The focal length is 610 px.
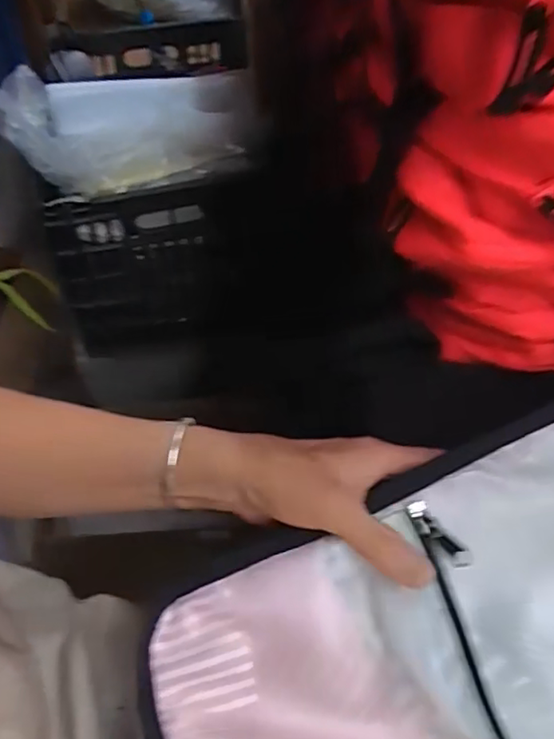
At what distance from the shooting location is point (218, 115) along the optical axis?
2.488 feet

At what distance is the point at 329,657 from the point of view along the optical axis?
12.84 inches

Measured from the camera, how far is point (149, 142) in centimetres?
76.5

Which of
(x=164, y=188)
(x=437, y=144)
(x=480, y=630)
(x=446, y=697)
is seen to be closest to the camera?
(x=446, y=697)

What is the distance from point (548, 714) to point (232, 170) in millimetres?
648

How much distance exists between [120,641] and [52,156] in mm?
570

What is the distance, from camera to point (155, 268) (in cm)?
83.1

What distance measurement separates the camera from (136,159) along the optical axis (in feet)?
2.440

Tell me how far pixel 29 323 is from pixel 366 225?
2.567 ft

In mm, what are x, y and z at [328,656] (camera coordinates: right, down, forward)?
(28, 156, 326)

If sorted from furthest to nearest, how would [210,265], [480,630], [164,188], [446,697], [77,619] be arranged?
[210,265], [164,188], [77,619], [480,630], [446,697]

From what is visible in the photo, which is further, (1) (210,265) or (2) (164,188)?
(1) (210,265)

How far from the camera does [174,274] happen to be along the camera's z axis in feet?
2.773

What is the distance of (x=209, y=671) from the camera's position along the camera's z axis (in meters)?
0.322

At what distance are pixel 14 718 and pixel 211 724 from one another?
0.398 feet

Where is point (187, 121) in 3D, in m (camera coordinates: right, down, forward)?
(-0.112, -0.304, 0.768)

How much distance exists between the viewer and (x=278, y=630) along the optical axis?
327 millimetres

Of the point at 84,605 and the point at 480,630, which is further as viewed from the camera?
the point at 84,605

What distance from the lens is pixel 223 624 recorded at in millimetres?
327

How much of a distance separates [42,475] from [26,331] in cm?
100.0

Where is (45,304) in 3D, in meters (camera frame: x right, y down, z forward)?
(-0.485, -0.134, 1.259)

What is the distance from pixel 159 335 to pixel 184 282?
0.350 feet

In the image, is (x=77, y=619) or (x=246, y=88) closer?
(x=77, y=619)
